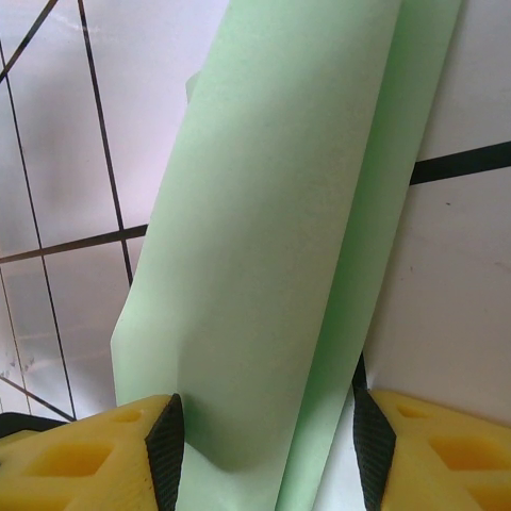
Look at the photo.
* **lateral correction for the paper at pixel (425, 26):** 1.0 in right
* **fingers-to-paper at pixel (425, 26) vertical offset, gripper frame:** 3.0 in up
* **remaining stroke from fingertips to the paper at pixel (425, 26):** 0.6 in
